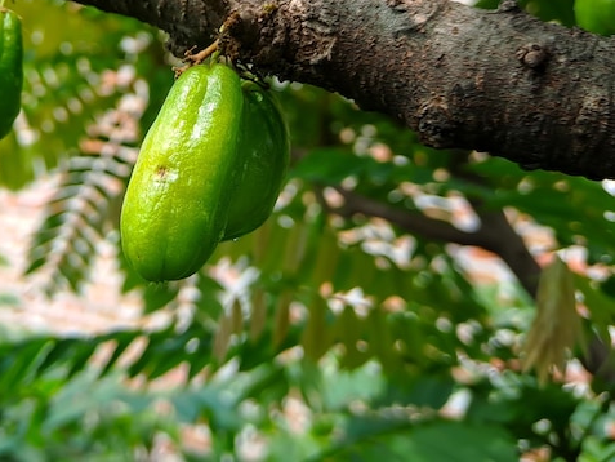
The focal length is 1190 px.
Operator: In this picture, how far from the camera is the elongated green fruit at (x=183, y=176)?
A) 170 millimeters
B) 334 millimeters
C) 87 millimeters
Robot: B) 334 millimeters
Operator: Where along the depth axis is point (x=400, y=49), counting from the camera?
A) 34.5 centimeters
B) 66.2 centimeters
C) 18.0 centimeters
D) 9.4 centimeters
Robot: A) 34.5 centimeters
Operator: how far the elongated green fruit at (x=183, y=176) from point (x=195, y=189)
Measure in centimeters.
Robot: 0.5 centimeters
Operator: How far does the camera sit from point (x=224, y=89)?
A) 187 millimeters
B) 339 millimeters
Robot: B) 339 millimeters
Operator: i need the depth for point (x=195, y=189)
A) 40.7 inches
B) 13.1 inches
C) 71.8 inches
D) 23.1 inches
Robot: B) 13.1 inches
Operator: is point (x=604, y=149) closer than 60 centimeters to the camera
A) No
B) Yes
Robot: B) Yes
